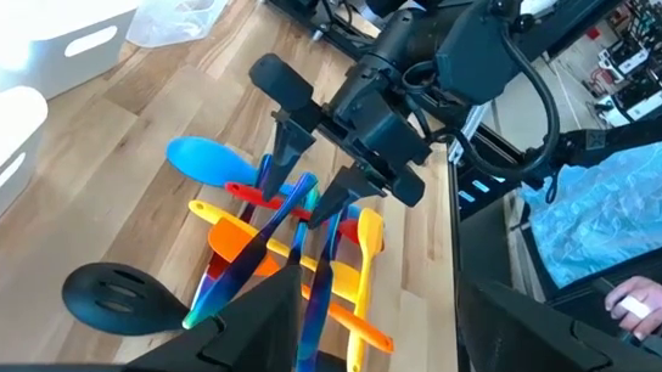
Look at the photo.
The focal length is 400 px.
If this image were projected onto a see-through screen, is the blue spoon at x=200, y=157 on the left or right for viewers behind the screen?
=> right
Horizontally speaking, is the orange spatula at x=242, y=241 between the yellow spoon at x=368, y=238 and the left edge of the image?
=> yes
Would it be wrong to deny that the dark slotted spoon at x=114, y=296 is to the right of the orange spatula at x=242, y=241, from the camera's perspective?
=> no
Interpolating halfway from the dark slotted spoon at x=114, y=296 toward the yellow spoon at x=368, y=238, is the new point to the right or left of where you started?
=> right
